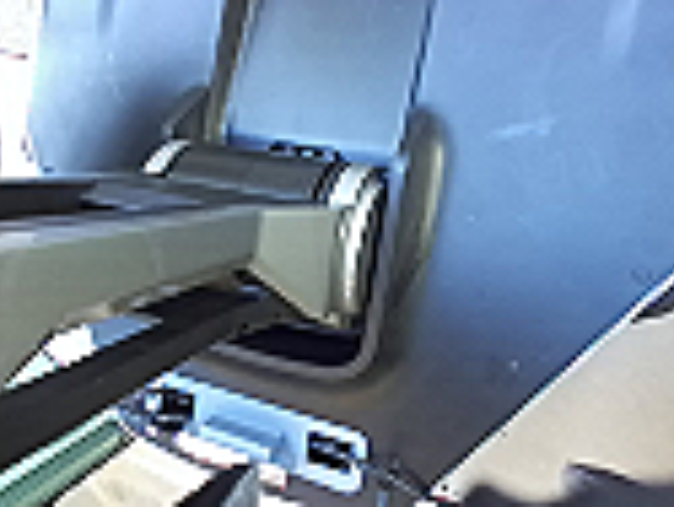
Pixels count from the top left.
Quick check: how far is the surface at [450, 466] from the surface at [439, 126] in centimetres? Around 27.5 cm, point to point.
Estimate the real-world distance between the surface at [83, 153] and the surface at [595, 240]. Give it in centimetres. I get 49.7 cm.
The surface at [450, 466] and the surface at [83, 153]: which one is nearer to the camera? Going with the surface at [450, 466].
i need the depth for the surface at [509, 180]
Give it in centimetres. The camera is 37.0 cm from the surface at [509, 180].
